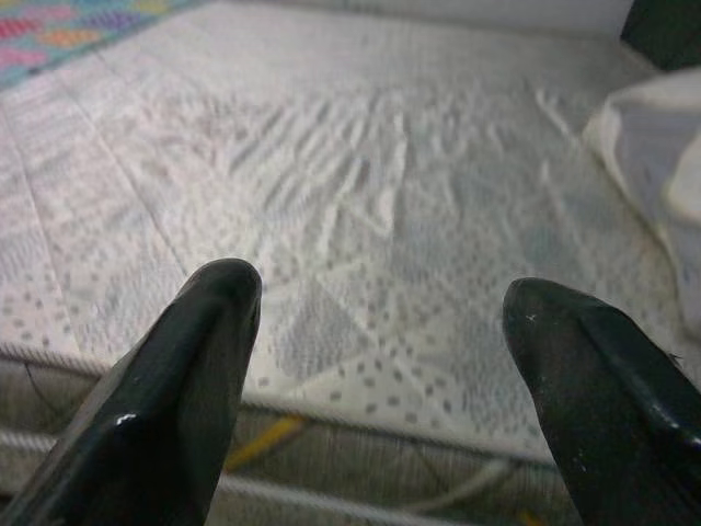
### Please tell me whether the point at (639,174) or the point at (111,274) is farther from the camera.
point at (639,174)

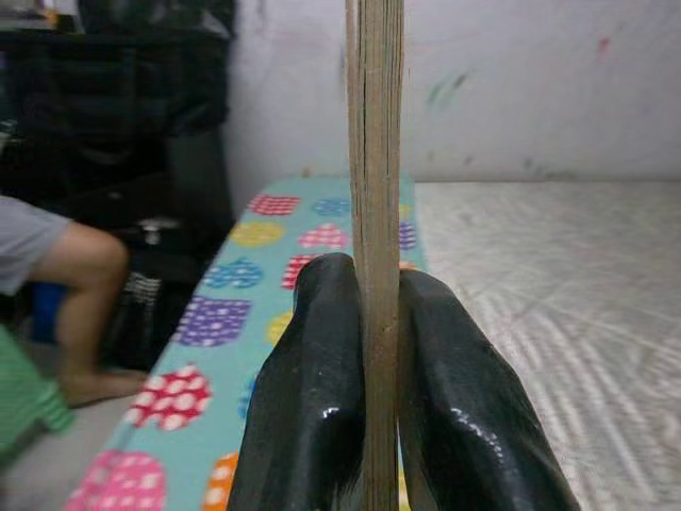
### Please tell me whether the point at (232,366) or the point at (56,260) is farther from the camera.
point at (56,260)

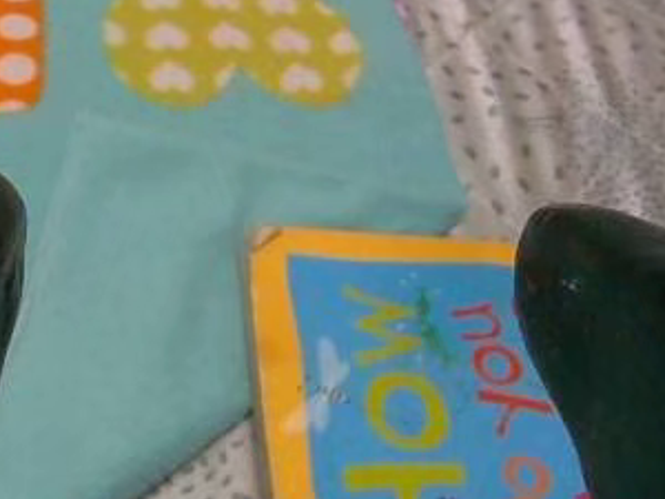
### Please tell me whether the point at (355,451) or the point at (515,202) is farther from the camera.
point at (515,202)

